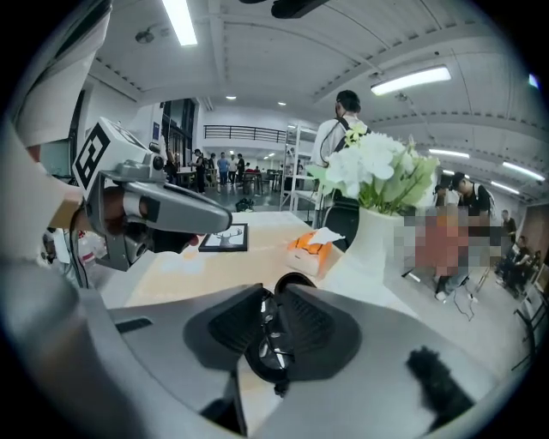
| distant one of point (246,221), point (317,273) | Point (246,221) |
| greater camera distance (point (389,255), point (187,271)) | Point (187,271) |
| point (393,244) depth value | 0.124 metres |
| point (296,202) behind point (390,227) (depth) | 2.359 metres |
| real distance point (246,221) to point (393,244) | 0.594 metres |
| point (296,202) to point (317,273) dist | 2.244 metres |
